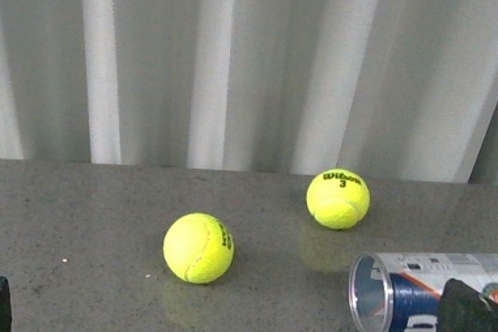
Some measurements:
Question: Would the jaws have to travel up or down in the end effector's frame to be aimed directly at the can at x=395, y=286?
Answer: It's down.

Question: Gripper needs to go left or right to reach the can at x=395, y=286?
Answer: From what I can see, right.

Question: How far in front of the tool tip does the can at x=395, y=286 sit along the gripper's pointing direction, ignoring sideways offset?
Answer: I'd say 24.8 centimetres.

